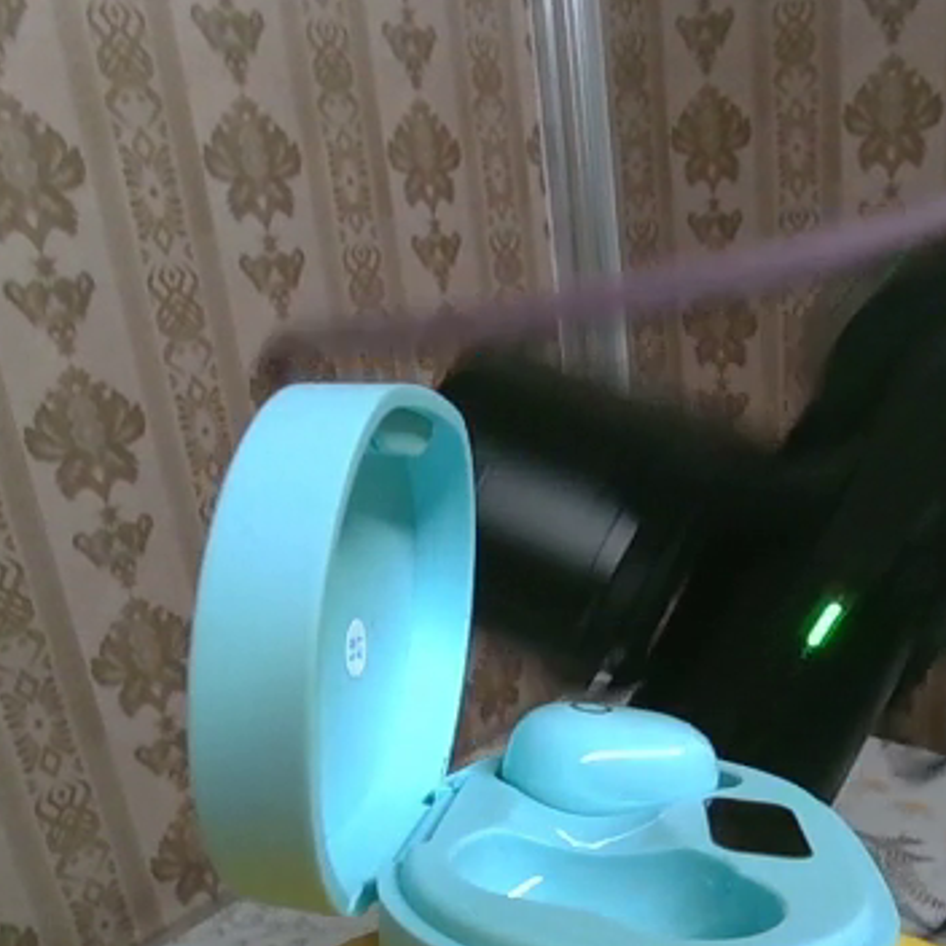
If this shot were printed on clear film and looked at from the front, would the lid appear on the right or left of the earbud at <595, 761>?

left

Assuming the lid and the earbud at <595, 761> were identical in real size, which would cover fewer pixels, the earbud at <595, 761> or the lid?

the earbud

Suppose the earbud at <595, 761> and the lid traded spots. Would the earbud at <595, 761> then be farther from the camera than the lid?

no

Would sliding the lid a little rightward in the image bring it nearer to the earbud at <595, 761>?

yes

